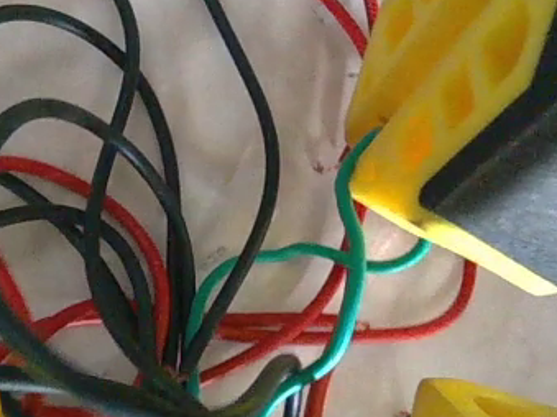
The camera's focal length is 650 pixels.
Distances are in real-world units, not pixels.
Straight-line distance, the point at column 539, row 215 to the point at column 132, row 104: 84 mm.
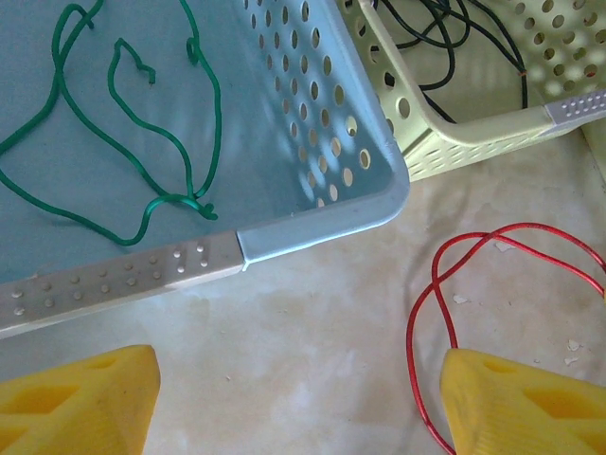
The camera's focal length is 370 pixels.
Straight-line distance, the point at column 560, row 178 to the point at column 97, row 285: 308 mm.
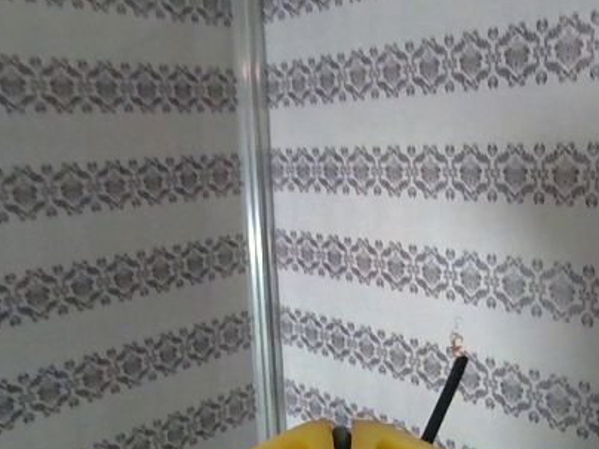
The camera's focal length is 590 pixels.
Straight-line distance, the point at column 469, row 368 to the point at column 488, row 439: 96 mm.
